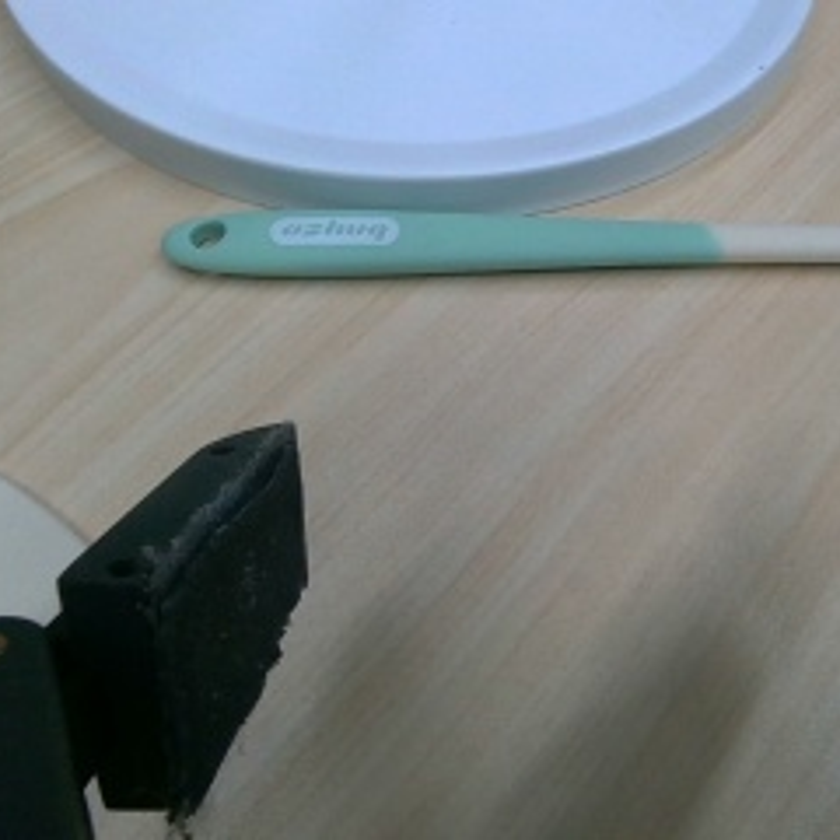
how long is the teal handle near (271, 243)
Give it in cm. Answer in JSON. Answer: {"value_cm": 10.8}
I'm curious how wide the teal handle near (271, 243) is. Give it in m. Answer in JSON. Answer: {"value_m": 0.011}
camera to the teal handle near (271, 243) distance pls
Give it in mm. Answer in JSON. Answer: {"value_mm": 145}
